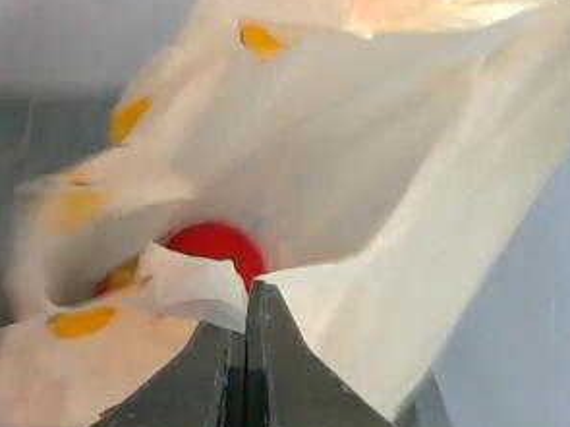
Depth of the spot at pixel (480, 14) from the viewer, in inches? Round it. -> 10
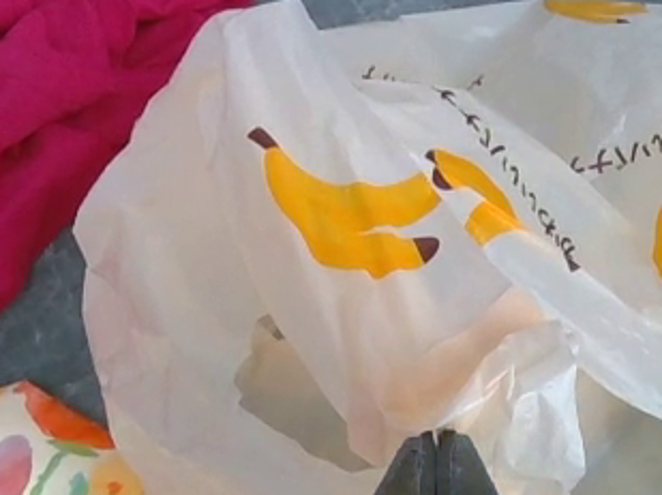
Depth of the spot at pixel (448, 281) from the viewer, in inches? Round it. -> 7
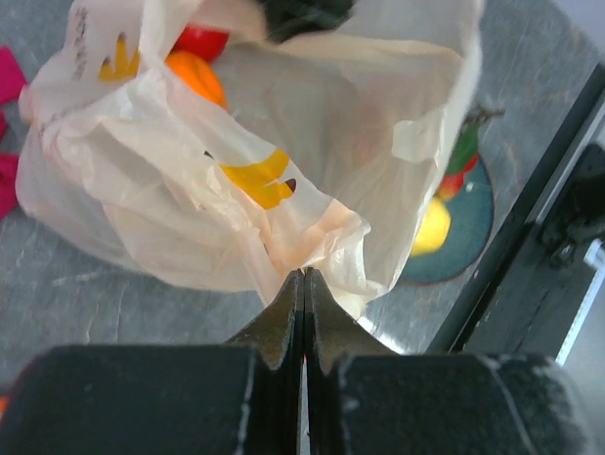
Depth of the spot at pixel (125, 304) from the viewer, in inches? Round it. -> 14
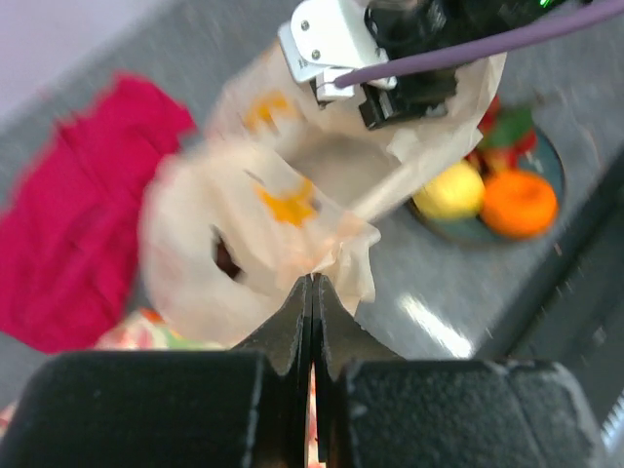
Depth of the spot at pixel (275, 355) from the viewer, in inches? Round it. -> 3
